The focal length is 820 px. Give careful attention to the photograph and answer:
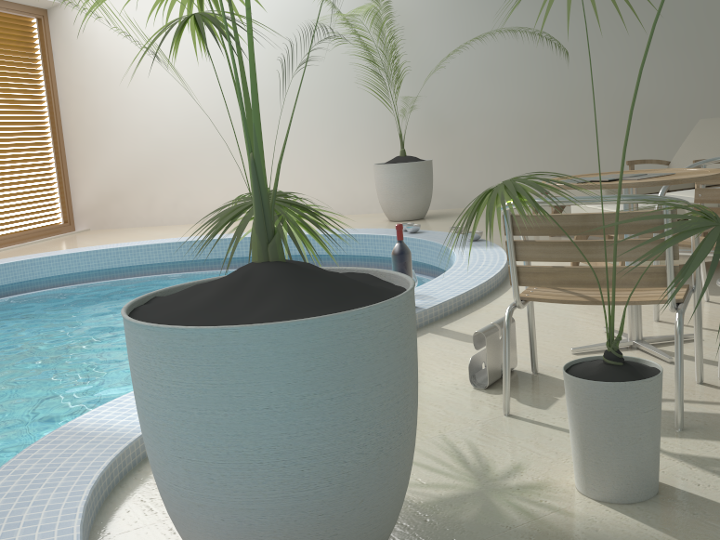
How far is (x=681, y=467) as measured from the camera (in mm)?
2322

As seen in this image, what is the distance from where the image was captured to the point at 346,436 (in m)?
1.64

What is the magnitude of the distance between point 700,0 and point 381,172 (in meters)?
3.93

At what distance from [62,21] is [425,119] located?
5.07 metres

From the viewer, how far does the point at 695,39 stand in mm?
9130

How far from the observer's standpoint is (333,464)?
5.36 feet

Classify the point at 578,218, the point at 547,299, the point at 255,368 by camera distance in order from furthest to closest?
the point at 547,299 → the point at 578,218 → the point at 255,368

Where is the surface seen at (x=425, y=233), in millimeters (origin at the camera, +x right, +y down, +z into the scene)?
(575, -318, 7236)

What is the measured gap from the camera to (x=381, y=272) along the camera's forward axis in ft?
6.73

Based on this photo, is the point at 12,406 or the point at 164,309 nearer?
the point at 164,309

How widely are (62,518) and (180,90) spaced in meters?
9.15

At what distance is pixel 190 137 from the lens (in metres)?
10.7

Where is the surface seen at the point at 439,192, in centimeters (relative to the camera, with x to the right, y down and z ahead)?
(97, -94, 1007)

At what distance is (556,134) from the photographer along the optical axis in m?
9.63

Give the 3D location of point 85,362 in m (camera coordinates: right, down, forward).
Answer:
(-1.70, 0.57, 5.03)

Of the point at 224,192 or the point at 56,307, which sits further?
the point at 224,192

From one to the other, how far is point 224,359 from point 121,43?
396 inches

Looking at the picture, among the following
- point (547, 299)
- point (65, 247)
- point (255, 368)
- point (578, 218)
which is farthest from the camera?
point (65, 247)

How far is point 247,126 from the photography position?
1.79 metres

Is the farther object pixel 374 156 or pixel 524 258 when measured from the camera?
pixel 374 156

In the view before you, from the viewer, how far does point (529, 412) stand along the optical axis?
284cm

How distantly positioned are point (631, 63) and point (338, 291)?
8.50m

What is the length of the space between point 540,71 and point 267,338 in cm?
866
